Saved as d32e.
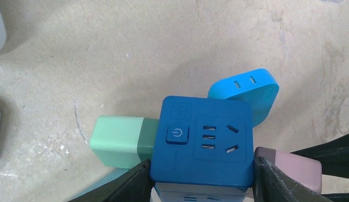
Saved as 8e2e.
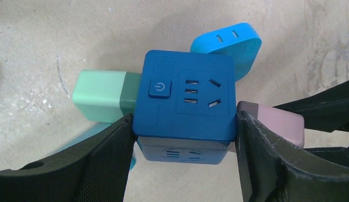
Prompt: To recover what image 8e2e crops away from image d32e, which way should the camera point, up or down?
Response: up

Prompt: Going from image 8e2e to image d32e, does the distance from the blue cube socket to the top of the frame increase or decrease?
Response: increase

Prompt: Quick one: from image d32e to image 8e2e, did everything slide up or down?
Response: up

